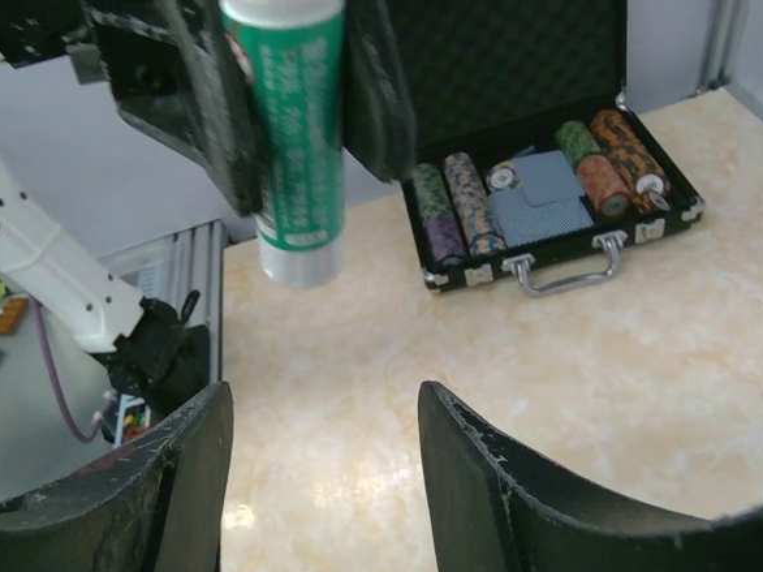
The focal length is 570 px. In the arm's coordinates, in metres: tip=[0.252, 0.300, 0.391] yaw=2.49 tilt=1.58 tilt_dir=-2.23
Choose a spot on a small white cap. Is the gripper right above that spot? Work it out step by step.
Small white cap: at (305, 270)
Going straight down, the gripper lands at: (326, 394)
Gap right in the picture ≈ 0.007 m (measured in the arm's xy plane; from this camera angle, the point appears left of the landing spot)
Gap up in the picture ≈ 0.002 m
Picture right, in the arm's axes = (cos(yaw), sin(yaw)) = (cos(2.49), sin(2.49)) = (-0.795, 0.606)
Picture up, in the arm's axes = (-sin(yaw), cos(yaw)) = (-0.606, -0.795)
Move = gap right × picture right + gap up × picture up = 0.007 × (-0.795, 0.606) + 0.002 × (-0.606, -0.795) = (-0.007, 0.003) m
Target = tip + move = (0.252, 0.300) + (-0.007, 0.003) = (0.245, 0.303) m
Length of the move = √((-0.007)² + 0.003²) = 0.008 m
Lined up (within 0.02 m)? 0.008 < 0.02, so yes
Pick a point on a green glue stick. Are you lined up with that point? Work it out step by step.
Green glue stick: at (285, 33)
Going straight down, the gripper lands at: (326, 394)
Gap right in the picture ≈ 0.017 m (measured in the arm's xy plane; from this camera angle, the point appears left of the landing spot)
Gap up in the picture ≈ 0.007 m
Picture right, in the arm's axes = (cos(yaw), sin(yaw)) = (cos(2.49), sin(2.49)) = (-0.795, 0.606)
Picture up, in the arm's axes = (-sin(yaw), cos(yaw)) = (-0.606, -0.795)
Move = gap right × picture right + gap up × picture up = 0.017 × (-0.795, 0.606) + 0.007 × (-0.606, -0.795) = (-0.018, 0.005) m
Target = tip + move = (0.252, 0.300) + (-0.018, 0.005) = (0.234, 0.305) m
Length of the move = √((-0.018)² + 0.005²) = 0.019 m
Lined up (within 0.02 m)? 0.019 < 0.02, so yes
